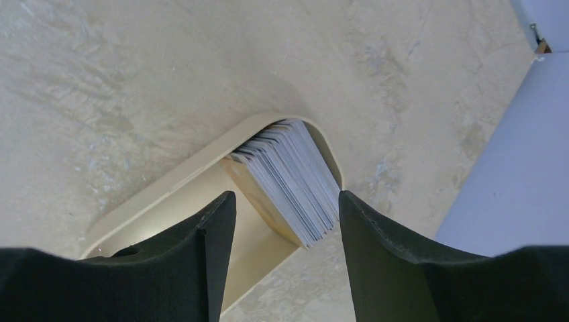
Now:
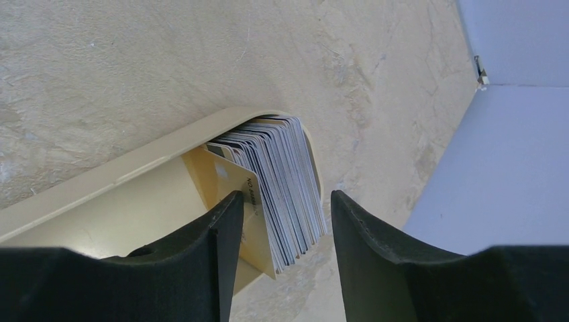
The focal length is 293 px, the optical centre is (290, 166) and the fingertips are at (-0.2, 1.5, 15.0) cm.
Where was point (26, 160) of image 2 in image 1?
[138, 155]
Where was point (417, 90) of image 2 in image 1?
[458, 70]
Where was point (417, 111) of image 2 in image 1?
[458, 90]
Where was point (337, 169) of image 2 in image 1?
[376, 151]
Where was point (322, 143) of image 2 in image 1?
[360, 129]
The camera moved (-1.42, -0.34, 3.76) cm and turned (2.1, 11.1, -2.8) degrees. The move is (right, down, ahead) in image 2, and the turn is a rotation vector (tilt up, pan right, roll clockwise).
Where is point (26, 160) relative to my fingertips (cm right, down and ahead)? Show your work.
Same point in image 1: (138, 155)
Lens distortion: small
With the camera's turn undone = (138, 155) rotated by (-2.1, -11.1, 2.8) degrees = (58, 155)
Parallax in x = 58 - 26 = 32 px
Pixels from centre = 58 - 290 = -232 px
Depth = (focal length * move right - pixels from centre * move ahead) / parallax = (293 * (-1.42) - (-232) * 3.76) / 32 = (-416.06 - (-872.32)) / 32 = 456.26 / 32 = 14.3 cm
Right of the camera ≈ -13.1 cm
Down from the camera ≈ -0.3 cm
From the fingertips = (right, down, depth) - fingertips = (-13.1, -0.3, 14.3) - (-0.2, 1.5, 15.0) = (-12.9, -1.8, -0.7) cm
Is that point where the fingertips would close? no
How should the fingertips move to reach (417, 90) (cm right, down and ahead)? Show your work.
Same point in image 1: (458, 70)
Lens distortion: small
With the camera's turn undone = (458, 70) rotated by (-2.1, -11.1, 2.8) degrees = (392, 96)
Parallax in x = 392 - 417 = -25 px
Pixels from centre = 392 - 290 = 102 px
Depth = (focal length * move right - pixels from centre * move ahead) / parallax = (293 * (-1.42) - 102 * 3.76) / (-25) = (-416.06 - 383.52) / (-25) = -799.58 / (-25) = 32.0 cm
Right of the camera ≈ 14.1 cm
Down from the camera ≈ -8.3 cm
From the fingertips = (right, down, depth) - fingertips = (14.1, -8.3, 32.0) - (-0.2, 1.5, 15.0) = (14.3, -9.8, 17.0) cm
Is that point where the fingertips would close? no
